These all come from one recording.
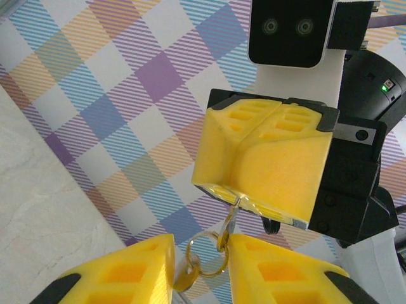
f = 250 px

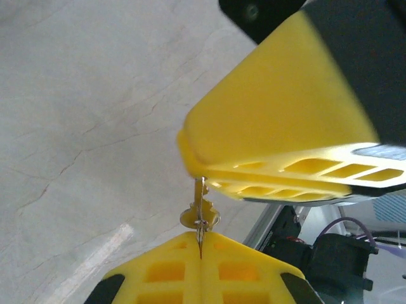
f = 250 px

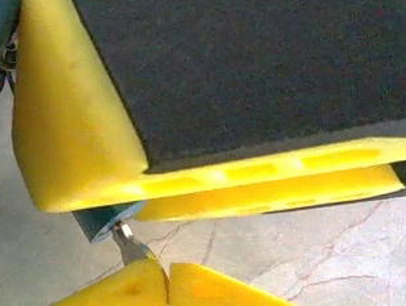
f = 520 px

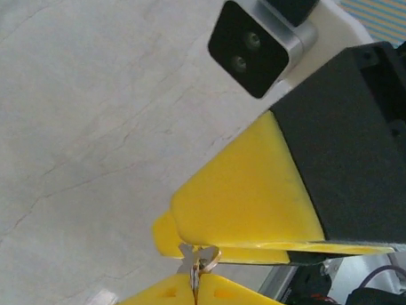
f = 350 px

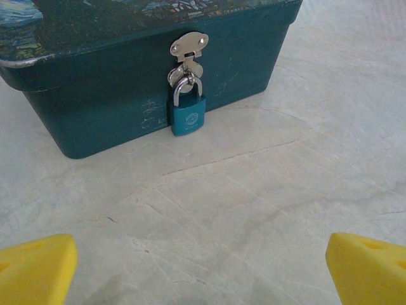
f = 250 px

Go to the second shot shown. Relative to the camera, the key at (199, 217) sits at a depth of 97 millimetres.
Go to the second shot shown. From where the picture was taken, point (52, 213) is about 212 millimetres away.
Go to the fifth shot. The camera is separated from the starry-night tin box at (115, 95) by 135 millimetres.
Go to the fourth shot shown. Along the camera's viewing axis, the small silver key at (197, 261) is 96 millimetres out.
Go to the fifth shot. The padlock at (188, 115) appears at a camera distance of 165 millimetres.
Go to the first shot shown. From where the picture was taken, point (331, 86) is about 145 millimetres away.
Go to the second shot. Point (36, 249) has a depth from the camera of 203 millimetres.
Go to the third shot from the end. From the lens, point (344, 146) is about 52 millimetres away.
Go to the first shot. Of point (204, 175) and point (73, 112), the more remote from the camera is point (73, 112).
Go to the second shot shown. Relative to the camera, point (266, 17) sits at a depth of 122 millimetres.
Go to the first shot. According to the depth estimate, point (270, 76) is 157 millimetres from the camera.
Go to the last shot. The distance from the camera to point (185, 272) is 128 millimetres.
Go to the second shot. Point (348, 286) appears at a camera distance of 303 millimetres.
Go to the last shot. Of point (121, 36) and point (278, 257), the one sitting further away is point (278, 257).
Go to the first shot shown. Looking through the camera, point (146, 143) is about 633 millimetres away.
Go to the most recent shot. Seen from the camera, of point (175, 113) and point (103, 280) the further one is point (175, 113).
